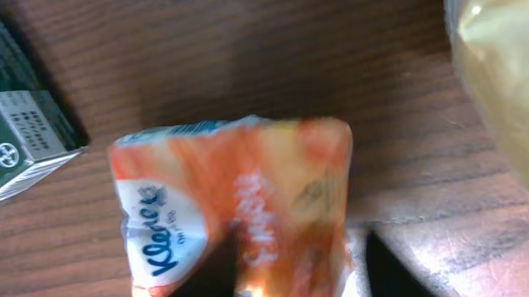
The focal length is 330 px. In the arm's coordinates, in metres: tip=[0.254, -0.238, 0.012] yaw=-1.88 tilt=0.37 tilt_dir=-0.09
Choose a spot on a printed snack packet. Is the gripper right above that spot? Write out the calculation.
Printed snack packet: pixel (251, 174)
Where the gripper would land: (296, 239)
Error right in the image ≈ -0.010 m
Error up in the image ≈ 0.022 m
Image right, in the arm's axes = (cos(yaw), sin(yaw)) = (cos(-1.88), sin(-1.88)) = (-0.304, -0.953)
Image up, in the arm's axes = (-sin(yaw), cos(yaw)) = (0.953, -0.304)
Move = error right × image right + error up × image up = -0.010 × (-0.304, -0.953) + 0.022 × (0.953, -0.304) = (0.024, 0.003) m
New position = tip + move = (0.254, -0.238) + (0.024, 0.003) = (0.278, -0.235) m
Length of the move = √(0.024² + 0.003²) = 0.024 m
Lined up (within 0.02 m)? 0.024 ≥ 0.02, so no
